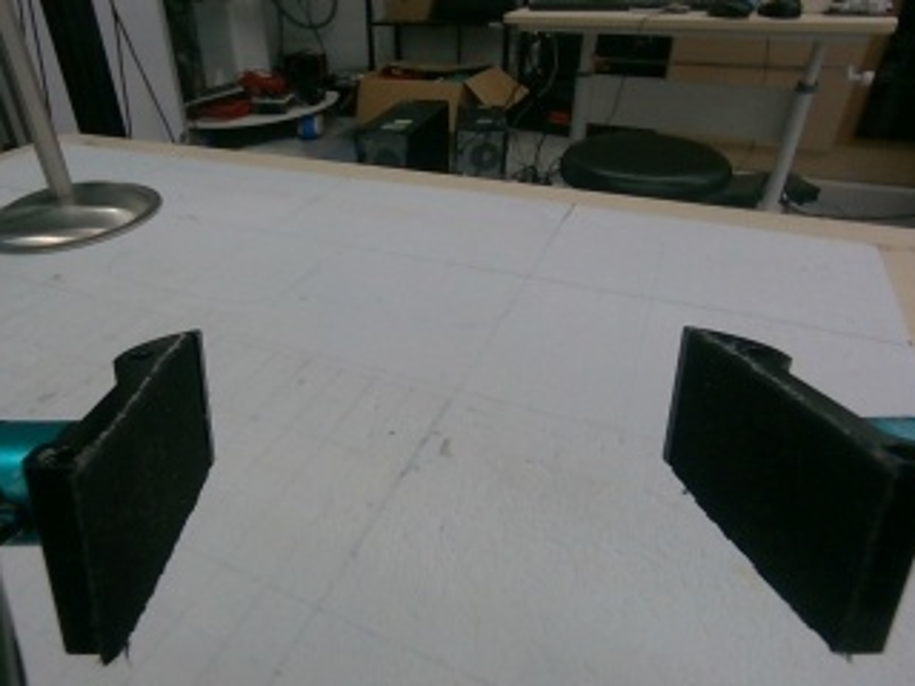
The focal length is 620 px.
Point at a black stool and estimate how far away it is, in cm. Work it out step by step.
Pixel: (633, 164)
Edge pixels: (565, 155), (729, 173)
Size in the image = √((729 − 565)² + (173 − 155)²) = 165 px
Physical size ≈ 29.6 cm
Distance from the camera = focal length × physical size ÷ size in the image = 620 × 29.6 ÷ 165 = 111.2 cm
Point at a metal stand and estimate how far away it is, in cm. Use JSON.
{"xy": [70, 215], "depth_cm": 49.2}
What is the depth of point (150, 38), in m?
2.320
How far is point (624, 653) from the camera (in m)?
0.188
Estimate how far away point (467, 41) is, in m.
3.611
